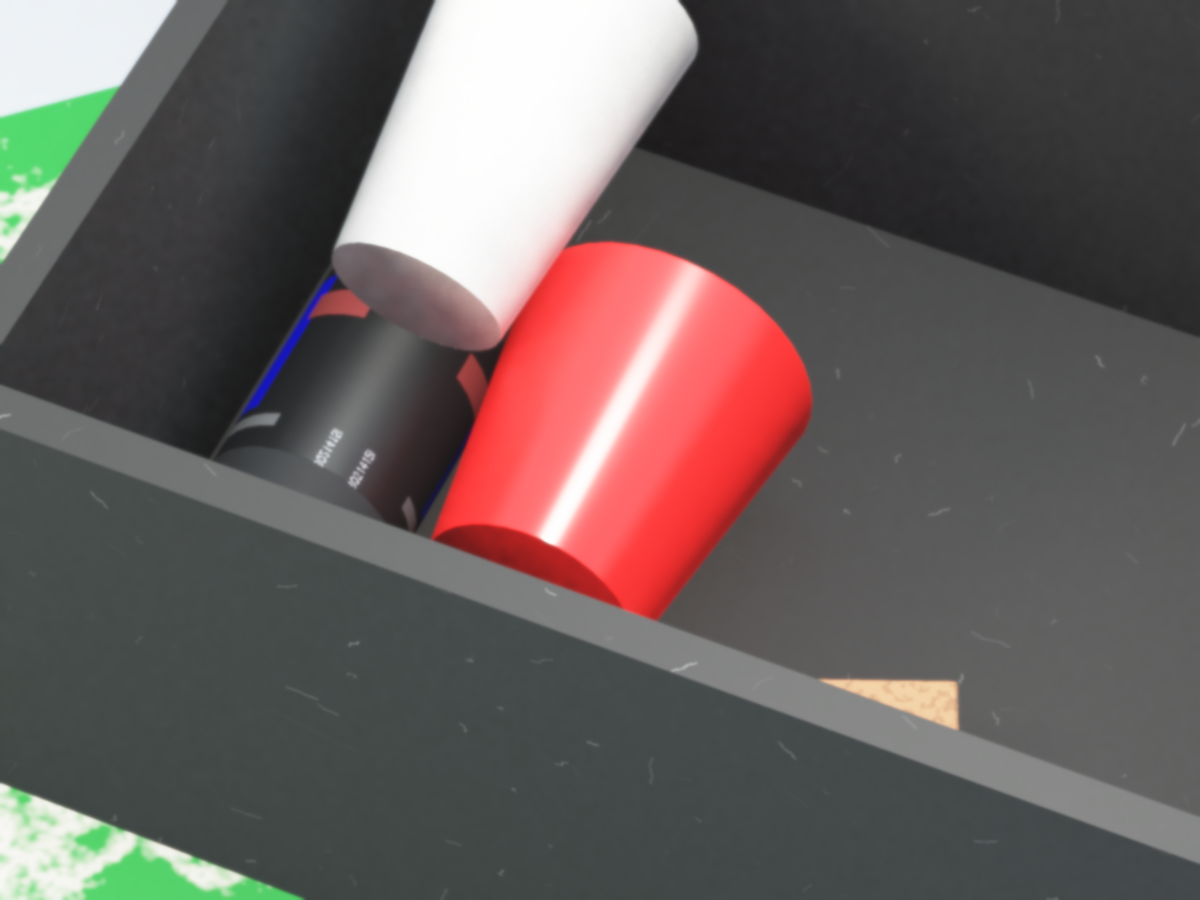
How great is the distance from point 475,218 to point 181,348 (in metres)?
0.098

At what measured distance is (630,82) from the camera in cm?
155.3

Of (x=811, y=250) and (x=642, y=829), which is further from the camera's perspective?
(x=811, y=250)

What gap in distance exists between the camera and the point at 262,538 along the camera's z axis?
4.587ft

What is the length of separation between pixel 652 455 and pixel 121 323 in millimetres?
150

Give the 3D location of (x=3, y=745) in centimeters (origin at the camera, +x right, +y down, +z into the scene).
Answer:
(-16.6, 8.2, 153.3)

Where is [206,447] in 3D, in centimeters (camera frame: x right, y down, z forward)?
(-11.5, -0.1, 161.1)

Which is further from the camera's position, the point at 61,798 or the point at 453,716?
the point at 61,798

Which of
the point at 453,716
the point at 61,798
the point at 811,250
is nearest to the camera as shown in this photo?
the point at 453,716

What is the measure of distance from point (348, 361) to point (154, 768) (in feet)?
0.443

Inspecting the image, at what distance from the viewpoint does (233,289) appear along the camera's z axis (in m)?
1.587

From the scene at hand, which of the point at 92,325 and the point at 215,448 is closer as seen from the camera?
the point at 92,325

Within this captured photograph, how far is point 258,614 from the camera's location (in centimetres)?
142.6

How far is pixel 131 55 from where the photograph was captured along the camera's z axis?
116.15 inches

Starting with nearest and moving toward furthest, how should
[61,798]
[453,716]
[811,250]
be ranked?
[453,716], [61,798], [811,250]

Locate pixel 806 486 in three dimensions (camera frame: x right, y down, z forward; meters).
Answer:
(0.060, 0.011, 1.611)

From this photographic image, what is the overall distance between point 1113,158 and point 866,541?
0.132 meters

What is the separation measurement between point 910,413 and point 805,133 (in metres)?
0.093

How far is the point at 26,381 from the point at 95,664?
0.081 meters

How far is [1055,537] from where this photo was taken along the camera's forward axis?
1.600m

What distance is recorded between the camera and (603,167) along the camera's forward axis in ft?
5.102

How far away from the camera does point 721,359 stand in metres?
1.539

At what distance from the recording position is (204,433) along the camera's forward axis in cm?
160.5
